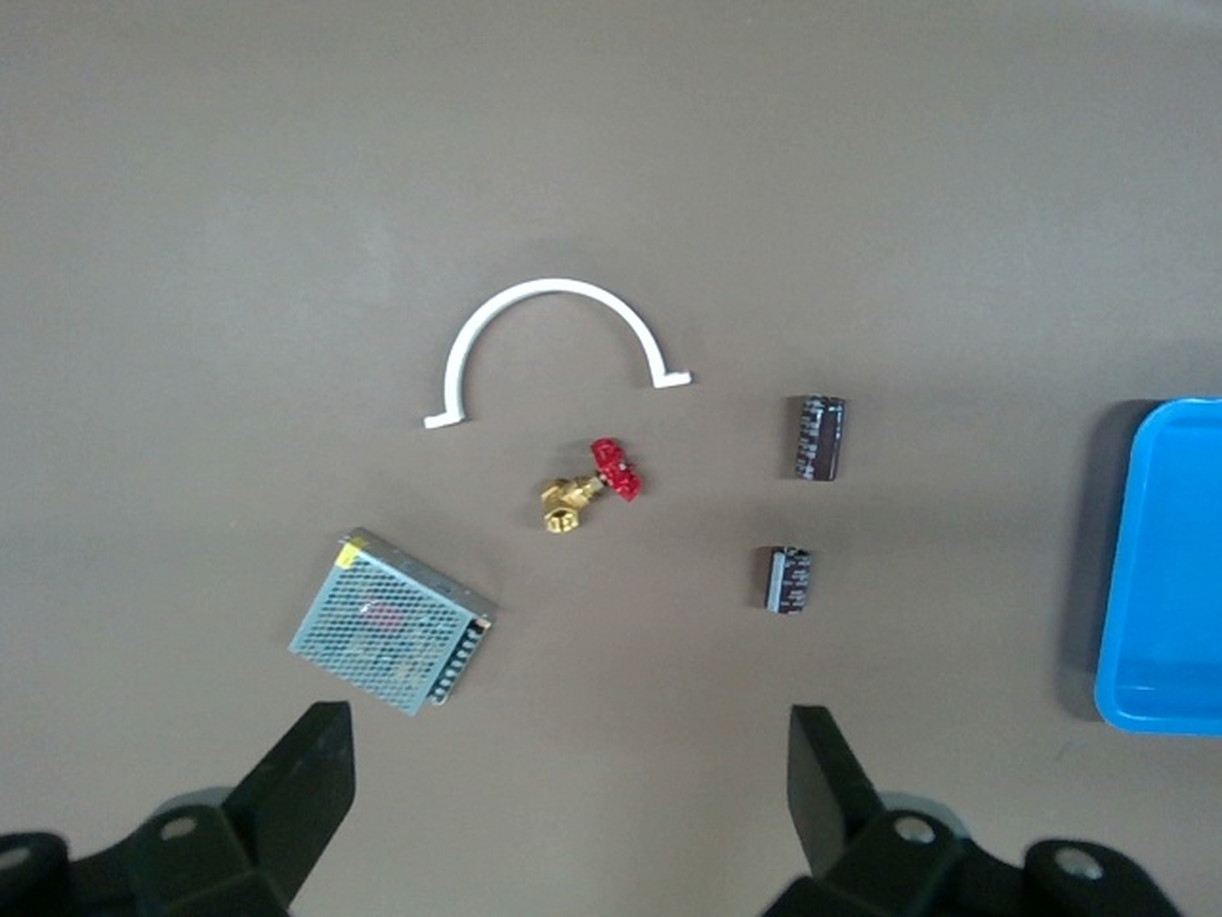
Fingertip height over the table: 41.6 cm
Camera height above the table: 56.8 cm
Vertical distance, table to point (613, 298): 2.4 cm
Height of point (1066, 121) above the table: 0.0 cm
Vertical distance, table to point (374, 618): 2.7 cm
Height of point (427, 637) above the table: 2.9 cm
